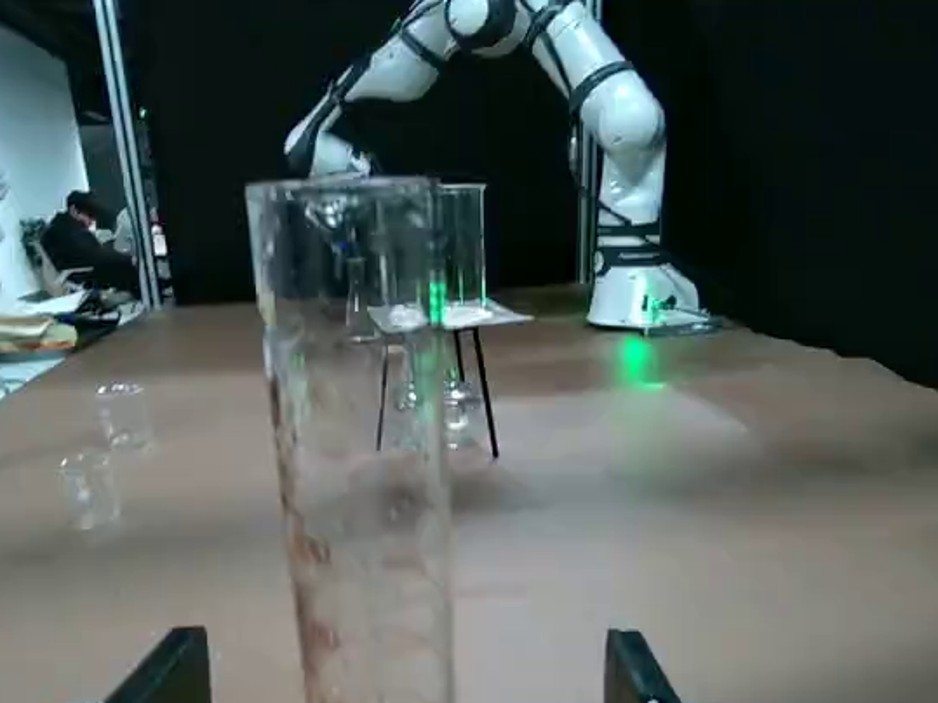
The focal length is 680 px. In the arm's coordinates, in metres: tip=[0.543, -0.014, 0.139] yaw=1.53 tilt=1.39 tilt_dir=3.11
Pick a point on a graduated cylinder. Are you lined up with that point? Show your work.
Graduated cylinder: pixel (361, 498)
Where the gripper would land if it went straight down: below the image
Error right in the image: about -0.003 m
Error up in the image: about -0.025 m, after correcting for the viewing angle (in raw pixels, the point is above the landing spot)
Image right, in the arm's axes = (cos(yaw), sin(yaw)) = (cos(1.53), sin(1.53)) = (0.041, 0.999)
Image up, in the arm's axes = (-sin(yaw), cos(yaw)) = (-0.999, 0.041)
Move = error right * image right + error up * image up = -0.003 * (0.041, 0.999) + (-0.025) * (-0.999, 0.041) = (0.025, -0.004) m
Target = tip + move = (0.543, -0.014) + (0.025, -0.004) = (0.568, -0.018) m
Length of the move = sqrt(0.025^2 + (-0.004)^2) = 0.025 m
Lined up (within 0.02 m)? 0.025 >= 0.02, so no
